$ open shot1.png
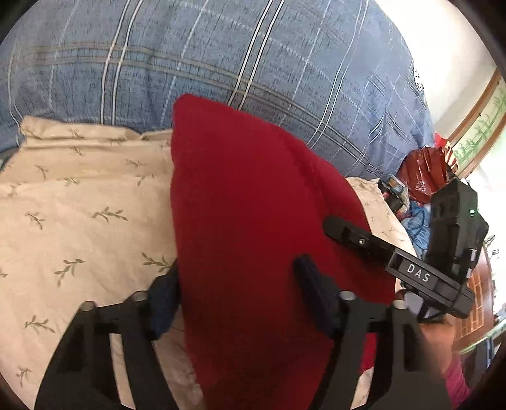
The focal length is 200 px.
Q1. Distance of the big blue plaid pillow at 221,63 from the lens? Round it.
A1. That's 17 cm.

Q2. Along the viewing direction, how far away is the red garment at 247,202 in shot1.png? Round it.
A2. 11 cm.

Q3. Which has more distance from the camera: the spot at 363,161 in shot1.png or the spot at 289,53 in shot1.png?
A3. The spot at 363,161 in shot1.png is deeper.

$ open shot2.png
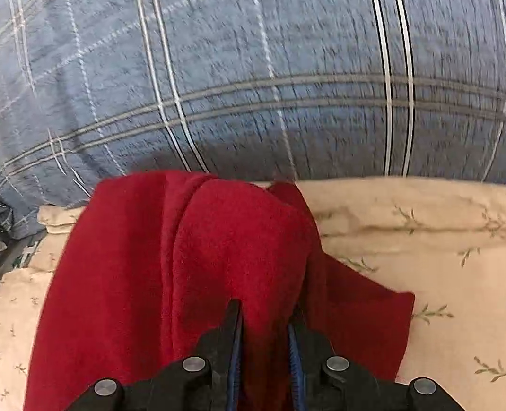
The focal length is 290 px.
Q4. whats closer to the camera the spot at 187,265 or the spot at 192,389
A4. It looks like the spot at 192,389 is nearer.

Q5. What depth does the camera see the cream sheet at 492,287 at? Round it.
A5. Estimated at 12 cm.

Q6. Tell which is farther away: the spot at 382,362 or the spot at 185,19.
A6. Farther: the spot at 185,19

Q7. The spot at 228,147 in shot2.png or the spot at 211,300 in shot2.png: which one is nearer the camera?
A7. The nearer one is the spot at 211,300 in shot2.png.

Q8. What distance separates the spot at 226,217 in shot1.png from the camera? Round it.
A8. Its depth is about 11 cm.

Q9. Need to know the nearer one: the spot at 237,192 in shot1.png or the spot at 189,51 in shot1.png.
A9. Closer: the spot at 237,192 in shot1.png

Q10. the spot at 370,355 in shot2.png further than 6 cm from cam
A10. yes

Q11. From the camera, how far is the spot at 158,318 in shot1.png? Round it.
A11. The spot at 158,318 in shot1.png sits about 6 cm away.

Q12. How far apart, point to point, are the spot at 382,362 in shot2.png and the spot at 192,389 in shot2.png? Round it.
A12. Roughly 9 cm.

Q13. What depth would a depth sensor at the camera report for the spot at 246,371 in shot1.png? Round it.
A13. Looks like 7 cm.

